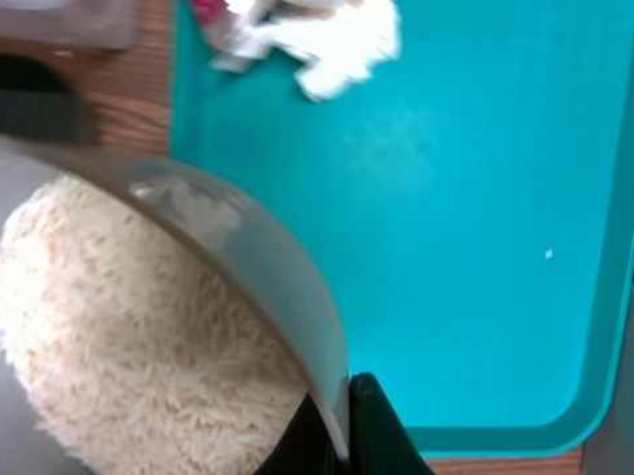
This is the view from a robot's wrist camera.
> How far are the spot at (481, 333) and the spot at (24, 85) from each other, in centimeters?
31.8cm
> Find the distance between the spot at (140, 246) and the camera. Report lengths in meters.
0.111m
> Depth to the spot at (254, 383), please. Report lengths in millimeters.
114mm
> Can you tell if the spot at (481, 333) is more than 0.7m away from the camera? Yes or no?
No
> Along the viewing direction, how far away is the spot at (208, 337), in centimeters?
11.5cm
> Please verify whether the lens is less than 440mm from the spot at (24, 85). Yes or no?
Yes
